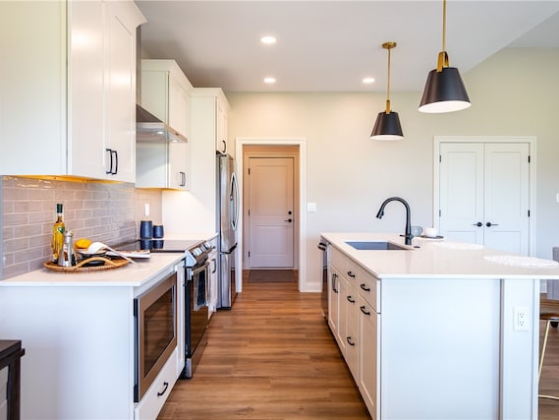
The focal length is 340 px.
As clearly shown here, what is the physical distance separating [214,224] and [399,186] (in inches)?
101

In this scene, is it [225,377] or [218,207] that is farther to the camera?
[218,207]

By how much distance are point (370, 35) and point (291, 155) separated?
3.41m

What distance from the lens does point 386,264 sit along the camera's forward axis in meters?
1.87

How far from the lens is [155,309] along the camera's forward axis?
5.57 feet

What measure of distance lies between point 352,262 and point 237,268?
2.35m

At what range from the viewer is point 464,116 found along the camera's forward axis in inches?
181

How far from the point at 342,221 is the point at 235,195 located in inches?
62.4

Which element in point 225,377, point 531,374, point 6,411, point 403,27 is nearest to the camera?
point 6,411

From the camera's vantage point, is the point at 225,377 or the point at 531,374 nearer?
the point at 531,374

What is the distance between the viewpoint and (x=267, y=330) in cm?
320

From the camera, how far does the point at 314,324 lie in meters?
3.39

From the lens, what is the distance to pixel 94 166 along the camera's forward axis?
162 centimetres

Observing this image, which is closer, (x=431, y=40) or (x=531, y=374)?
(x=531, y=374)

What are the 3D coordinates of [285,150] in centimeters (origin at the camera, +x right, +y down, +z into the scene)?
(10, -110, 627)

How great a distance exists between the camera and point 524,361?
166 cm

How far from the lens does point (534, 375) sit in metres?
1.66

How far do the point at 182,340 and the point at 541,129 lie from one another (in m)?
5.17

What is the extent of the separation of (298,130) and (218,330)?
108 inches

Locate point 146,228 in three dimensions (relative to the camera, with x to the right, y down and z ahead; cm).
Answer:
(-110, 16, 278)

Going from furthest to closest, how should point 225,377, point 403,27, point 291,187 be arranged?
point 291,187, point 403,27, point 225,377

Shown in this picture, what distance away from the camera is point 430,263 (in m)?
1.92

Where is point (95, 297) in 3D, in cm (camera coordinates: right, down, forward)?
(-78, 37, 142)
